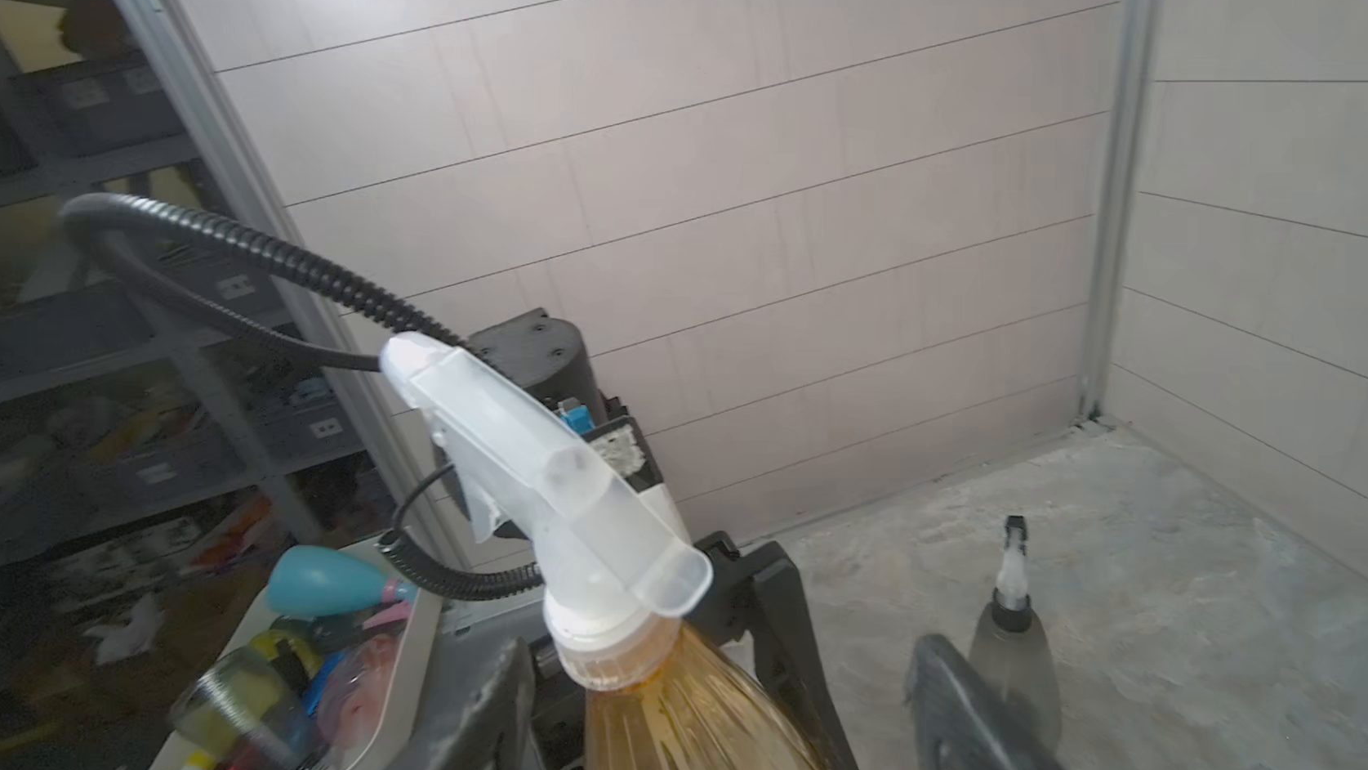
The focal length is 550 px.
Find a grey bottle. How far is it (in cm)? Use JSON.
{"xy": [1013, 660], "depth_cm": 48.0}
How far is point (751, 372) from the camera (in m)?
0.780
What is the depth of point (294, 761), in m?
0.584
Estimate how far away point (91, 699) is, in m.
1.686
